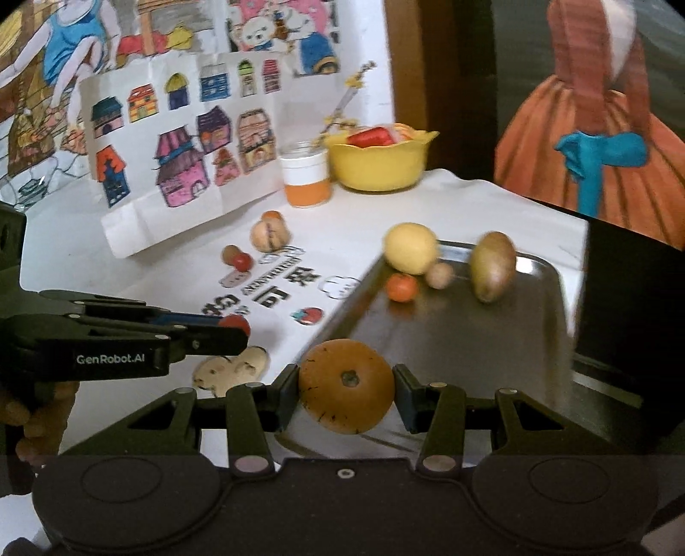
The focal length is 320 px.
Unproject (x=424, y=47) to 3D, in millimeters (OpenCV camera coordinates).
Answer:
(159, -505, 492)

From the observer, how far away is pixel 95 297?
178 millimetres

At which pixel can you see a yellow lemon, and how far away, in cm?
[410,248], 31.7 cm

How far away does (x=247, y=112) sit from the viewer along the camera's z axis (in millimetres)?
432

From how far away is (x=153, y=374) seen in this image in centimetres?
12.4

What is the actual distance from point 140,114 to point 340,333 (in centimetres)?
37.9

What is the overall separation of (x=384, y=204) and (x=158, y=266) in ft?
1.220

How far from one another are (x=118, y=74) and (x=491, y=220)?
1.878 ft

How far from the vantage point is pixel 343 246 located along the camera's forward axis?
41.5 cm

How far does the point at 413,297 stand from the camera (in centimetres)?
31.1

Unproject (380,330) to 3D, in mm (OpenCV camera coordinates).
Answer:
(30, 31, 280)

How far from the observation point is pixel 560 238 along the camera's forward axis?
0.389 metres

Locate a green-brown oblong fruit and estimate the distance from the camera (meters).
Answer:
[492, 265], 0.278 meters

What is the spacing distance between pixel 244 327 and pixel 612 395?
1.188m

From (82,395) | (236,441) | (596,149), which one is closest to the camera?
(236,441)

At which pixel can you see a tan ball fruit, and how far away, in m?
(440, 275), 0.306 m

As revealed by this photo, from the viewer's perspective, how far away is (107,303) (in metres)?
0.170

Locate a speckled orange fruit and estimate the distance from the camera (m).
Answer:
[346, 385], 0.123 m

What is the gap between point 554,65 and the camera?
47.9cm

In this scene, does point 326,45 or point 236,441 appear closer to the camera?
point 236,441

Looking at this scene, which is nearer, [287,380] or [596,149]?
[287,380]
